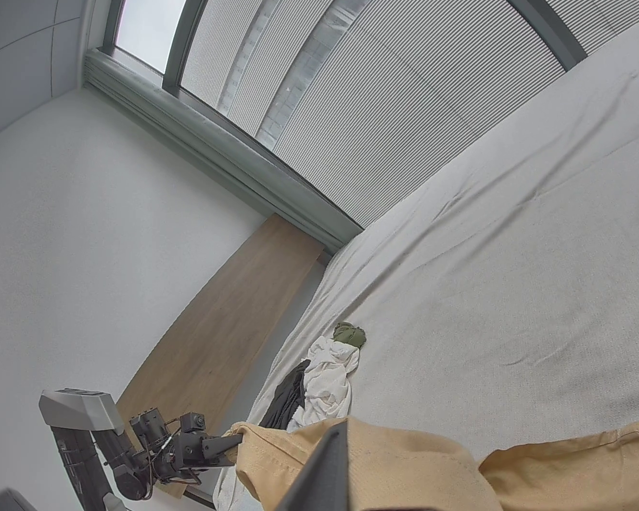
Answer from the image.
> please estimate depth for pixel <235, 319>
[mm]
1121 mm
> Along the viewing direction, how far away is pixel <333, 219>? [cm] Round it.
146 cm
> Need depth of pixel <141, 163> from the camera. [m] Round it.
1.39 m
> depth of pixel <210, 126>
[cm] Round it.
136 cm
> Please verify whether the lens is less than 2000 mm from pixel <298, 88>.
yes
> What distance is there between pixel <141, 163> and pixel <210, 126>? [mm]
510 mm
